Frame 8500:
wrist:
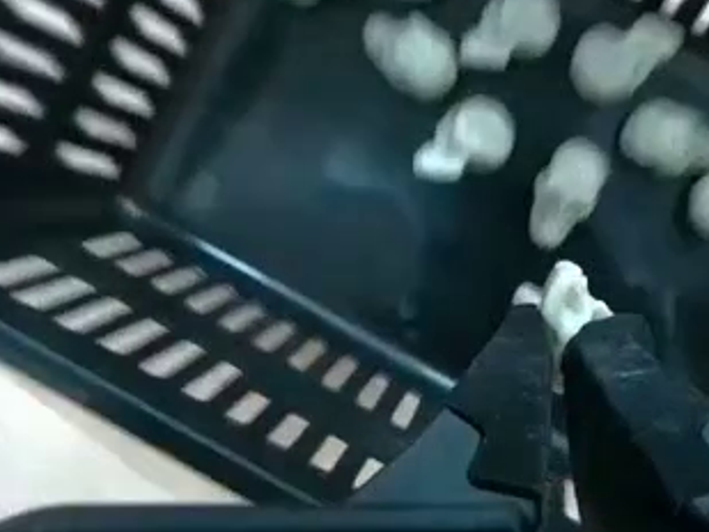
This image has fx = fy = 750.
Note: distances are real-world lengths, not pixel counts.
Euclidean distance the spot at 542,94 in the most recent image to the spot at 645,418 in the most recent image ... 8.5 cm.
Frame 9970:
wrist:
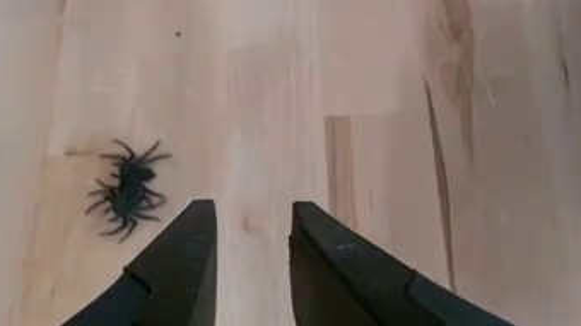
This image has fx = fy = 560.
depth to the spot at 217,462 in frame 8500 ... 10.8 cm.
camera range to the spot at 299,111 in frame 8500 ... 15.3 cm.
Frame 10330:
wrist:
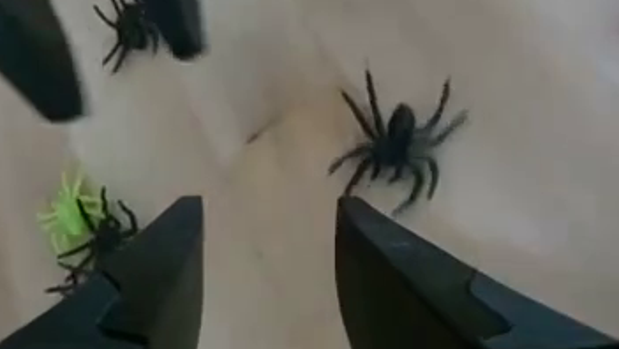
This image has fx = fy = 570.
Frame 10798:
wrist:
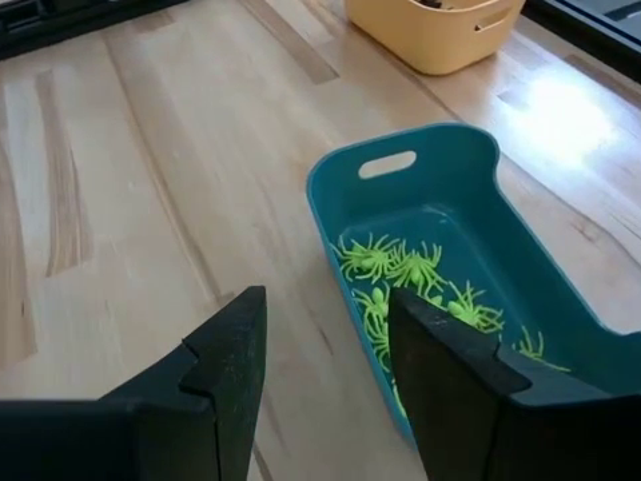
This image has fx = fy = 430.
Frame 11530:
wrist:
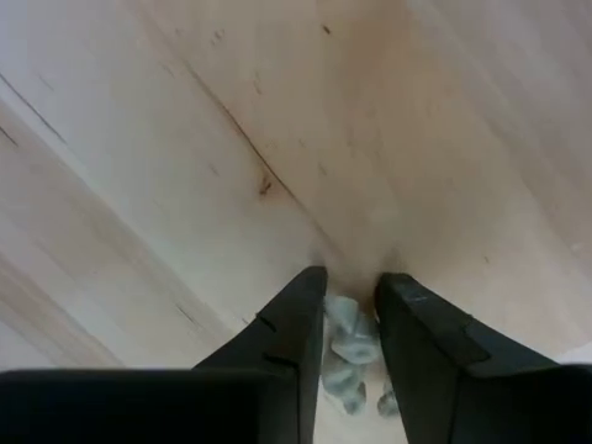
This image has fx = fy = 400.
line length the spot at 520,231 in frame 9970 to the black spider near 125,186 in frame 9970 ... 16.1 cm.
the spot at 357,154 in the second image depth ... 24.1 cm.
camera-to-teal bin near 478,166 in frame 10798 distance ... 23.8 cm.
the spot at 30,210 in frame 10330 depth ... 19.0 cm.
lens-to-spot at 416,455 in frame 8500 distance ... 6.7 cm.
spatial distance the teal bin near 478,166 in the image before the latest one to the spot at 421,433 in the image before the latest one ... 18.1 cm.
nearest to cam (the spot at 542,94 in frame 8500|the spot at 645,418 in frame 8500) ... The spot at 645,418 in frame 8500.
